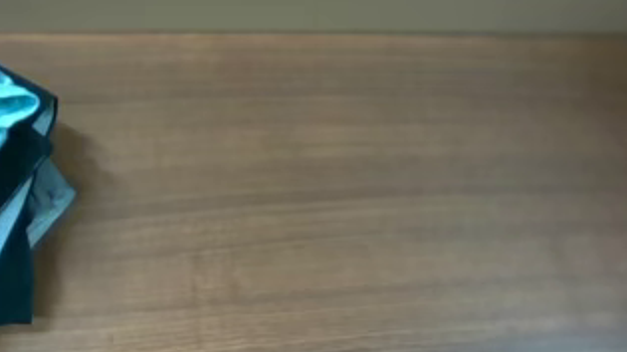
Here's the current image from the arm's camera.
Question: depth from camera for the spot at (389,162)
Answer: 0.692 m

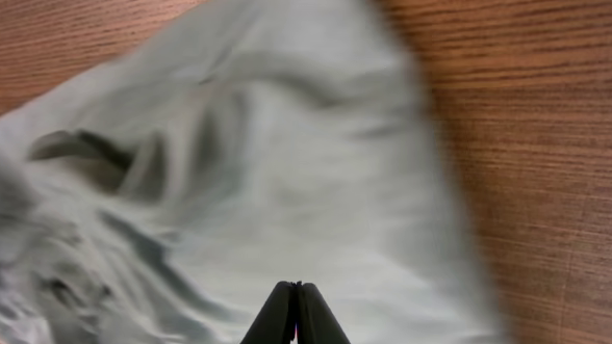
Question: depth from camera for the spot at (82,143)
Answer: 0.196 m

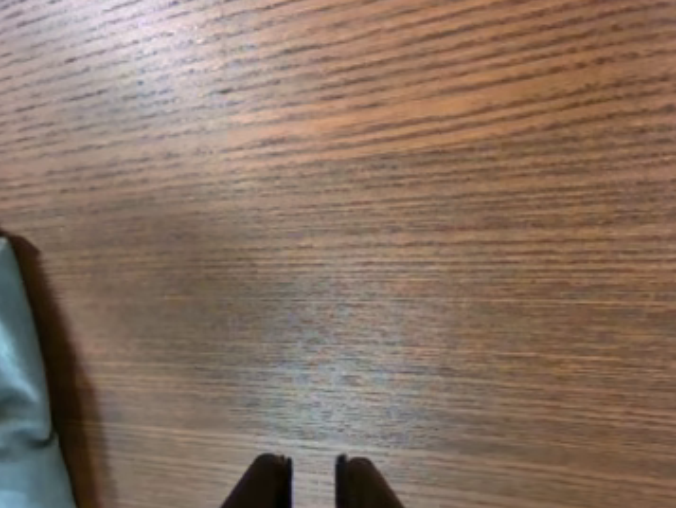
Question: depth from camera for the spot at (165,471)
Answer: 0.210 m

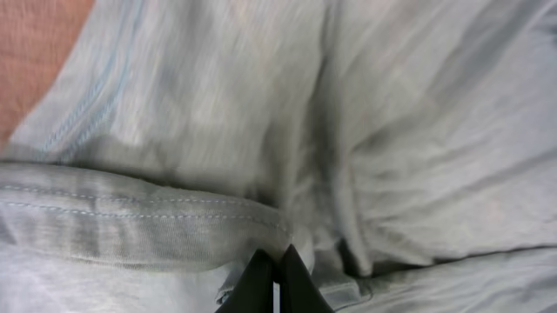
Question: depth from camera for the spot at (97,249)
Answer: 0.127 m

